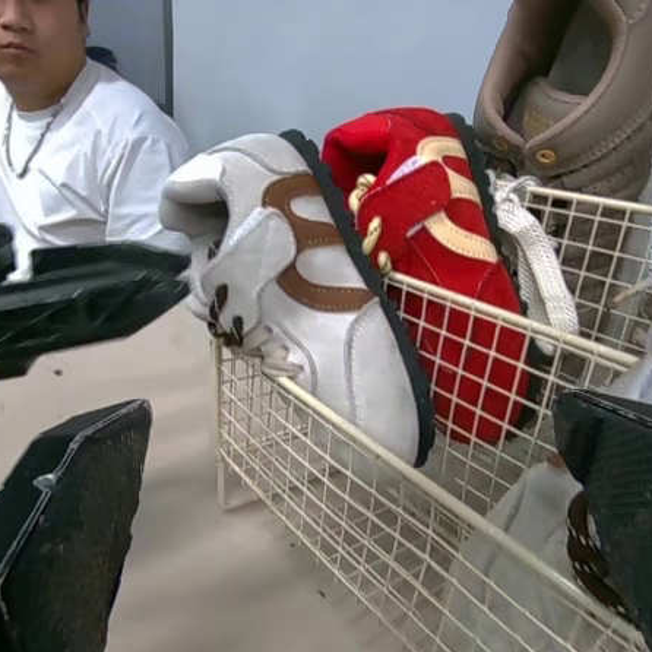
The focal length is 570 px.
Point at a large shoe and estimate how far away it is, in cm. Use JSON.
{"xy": [287, 288], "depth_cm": 22.5}
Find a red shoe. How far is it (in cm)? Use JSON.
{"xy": [420, 203], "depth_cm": 24.2}
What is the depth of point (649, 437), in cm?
7.6
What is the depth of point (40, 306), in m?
0.201
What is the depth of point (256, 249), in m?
0.219
